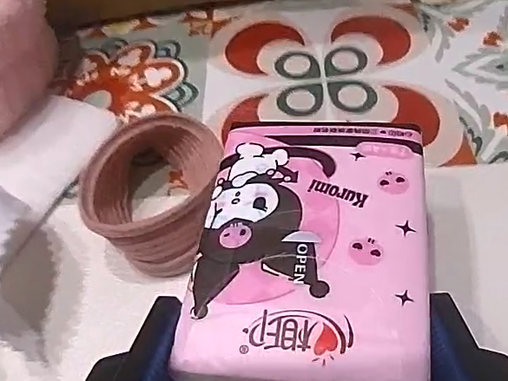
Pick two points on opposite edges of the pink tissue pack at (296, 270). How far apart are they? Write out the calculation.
Physical size ≈ 4.8 cm
Endpoints: (194, 270), (427, 272)
Size in pixels = √((427 - 194)² + (272 - 270)²) = 233 px
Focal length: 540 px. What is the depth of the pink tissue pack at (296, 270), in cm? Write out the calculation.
Distance = focal length × physical size / size in pixels = 540 × 4.8 / 233 = 11.1 cm
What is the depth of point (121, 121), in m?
0.189
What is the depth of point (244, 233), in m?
0.113
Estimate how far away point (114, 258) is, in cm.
15.3
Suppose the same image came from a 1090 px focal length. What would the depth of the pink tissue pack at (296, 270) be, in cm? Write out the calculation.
Distance = focal length × physical size / size in pixels = 1090 × 4.8 / 233 = 22.5 cm
